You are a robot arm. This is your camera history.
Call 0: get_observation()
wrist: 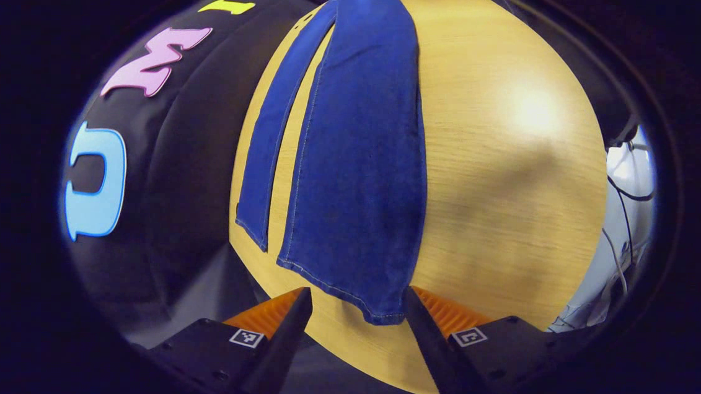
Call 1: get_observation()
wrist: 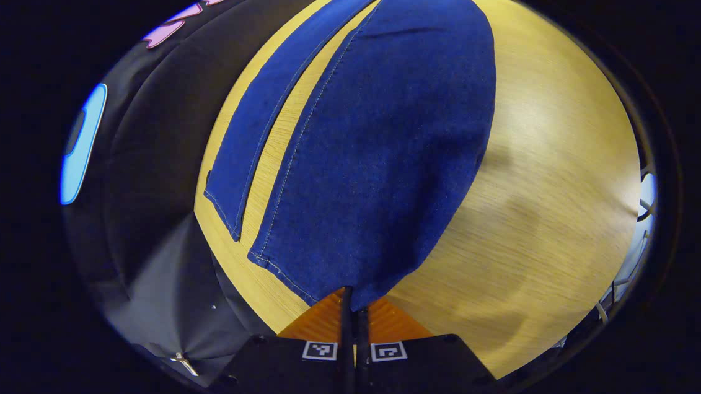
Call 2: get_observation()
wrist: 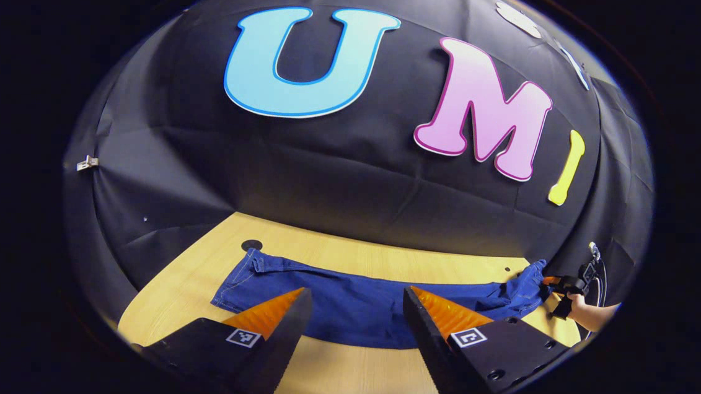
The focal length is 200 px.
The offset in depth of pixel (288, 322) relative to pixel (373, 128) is -25.2 centimeters.
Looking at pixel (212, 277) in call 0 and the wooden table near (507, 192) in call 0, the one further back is pixel (212, 277) in call 0.
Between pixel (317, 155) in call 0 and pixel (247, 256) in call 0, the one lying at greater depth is pixel (247, 256) in call 0.
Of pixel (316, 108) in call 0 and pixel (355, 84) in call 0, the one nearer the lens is pixel (355, 84) in call 0.
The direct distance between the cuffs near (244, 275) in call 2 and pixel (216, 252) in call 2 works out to 12.3 centimeters.
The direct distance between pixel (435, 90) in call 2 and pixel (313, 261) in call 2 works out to 49.9 centimeters.
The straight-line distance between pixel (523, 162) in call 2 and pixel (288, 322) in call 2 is 54.1 centimeters.
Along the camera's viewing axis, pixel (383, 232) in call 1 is 13.7 centimeters out.
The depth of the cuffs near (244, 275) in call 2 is 35.5 centimeters.
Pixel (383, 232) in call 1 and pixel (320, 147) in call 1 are 10.5 centimeters apart.
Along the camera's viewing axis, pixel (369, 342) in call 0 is 16.9 centimeters out.
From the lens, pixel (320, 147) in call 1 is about 17.9 centimeters away.
